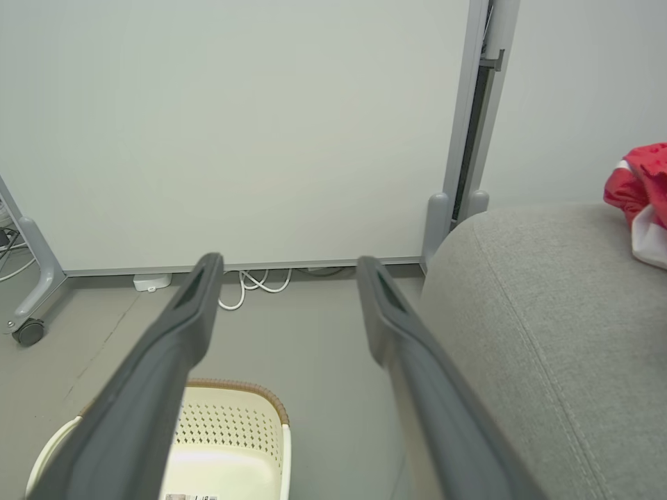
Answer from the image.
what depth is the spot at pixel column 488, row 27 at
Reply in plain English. The camera sees the spot at pixel column 488, row 27 at a depth of 568 millimeters.
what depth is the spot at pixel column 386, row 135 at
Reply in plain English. The camera sees the spot at pixel column 386, row 135 at a depth of 652 millimeters.
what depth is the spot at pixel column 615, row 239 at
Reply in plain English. The camera sees the spot at pixel column 615, row 239 at a depth of 364 millimeters.
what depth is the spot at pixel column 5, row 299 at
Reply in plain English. The camera sees the spot at pixel column 5, row 299 at a depth of 825 millimeters.
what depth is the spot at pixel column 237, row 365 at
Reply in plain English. The camera sees the spot at pixel column 237, row 365 at a depth of 665 millimeters.
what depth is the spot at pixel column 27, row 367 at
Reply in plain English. The camera sees the spot at pixel column 27, row 367 at a depth of 649 millimeters.
